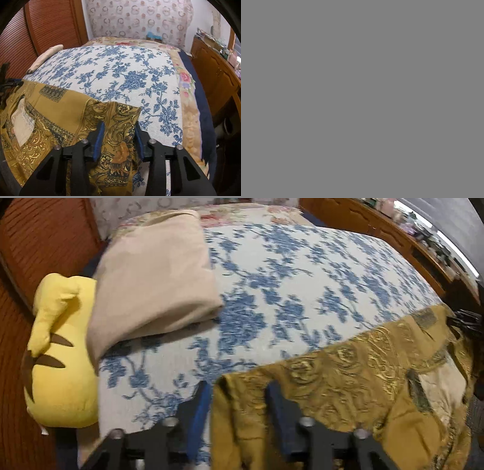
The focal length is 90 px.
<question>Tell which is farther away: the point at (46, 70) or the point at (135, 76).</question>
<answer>point at (46, 70)</answer>
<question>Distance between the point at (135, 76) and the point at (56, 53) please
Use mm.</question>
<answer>488</answer>
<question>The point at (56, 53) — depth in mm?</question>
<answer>396</answer>
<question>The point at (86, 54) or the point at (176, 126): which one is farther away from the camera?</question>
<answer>point at (86, 54)</answer>
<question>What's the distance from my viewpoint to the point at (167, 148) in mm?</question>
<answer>67</answer>
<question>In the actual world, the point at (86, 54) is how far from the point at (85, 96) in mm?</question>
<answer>233</answer>
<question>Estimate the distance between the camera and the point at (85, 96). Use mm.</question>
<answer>141</answer>
